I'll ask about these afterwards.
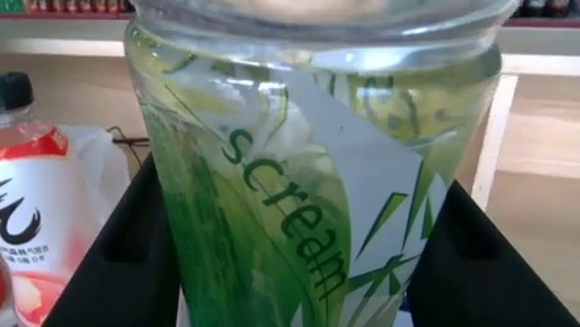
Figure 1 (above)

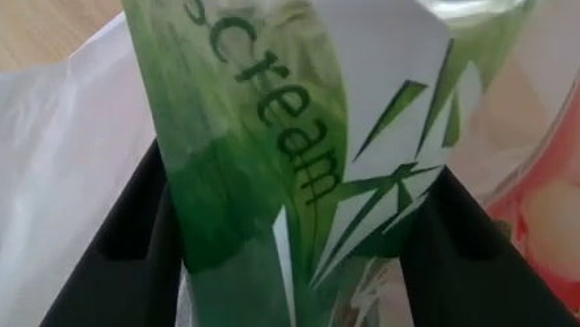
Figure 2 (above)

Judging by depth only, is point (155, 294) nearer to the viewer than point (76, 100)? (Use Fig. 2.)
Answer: Yes
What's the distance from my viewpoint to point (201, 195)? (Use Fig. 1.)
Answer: From the lens, point (201, 195) is about 74 mm away.
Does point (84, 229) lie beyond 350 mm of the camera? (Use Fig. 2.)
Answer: No
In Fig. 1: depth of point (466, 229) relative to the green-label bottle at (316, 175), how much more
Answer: The front-to-back separation from the green-label bottle at (316, 175) back to point (466, 229) is 21 mm.
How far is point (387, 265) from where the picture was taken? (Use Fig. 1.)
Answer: The depth of point (387, 265) is 81 mm.
